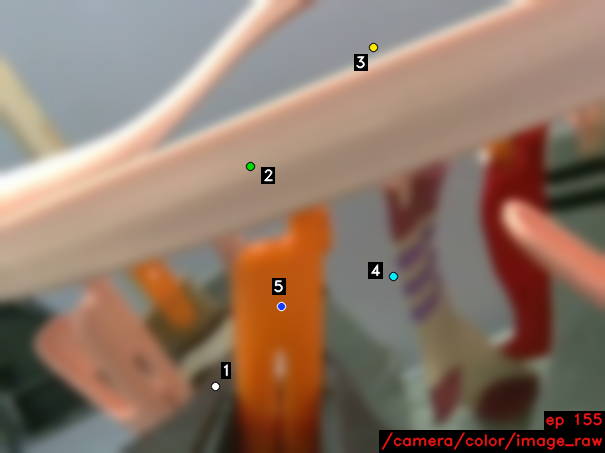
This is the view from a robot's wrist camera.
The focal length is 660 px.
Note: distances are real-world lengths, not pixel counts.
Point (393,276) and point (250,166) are 58.1 centimetres apart.
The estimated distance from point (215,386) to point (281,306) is 2.1 centimetres.
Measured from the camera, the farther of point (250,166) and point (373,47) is point (373,47).
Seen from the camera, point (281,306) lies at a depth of 11.1 centimetres.
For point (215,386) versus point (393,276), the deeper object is point (393,276).
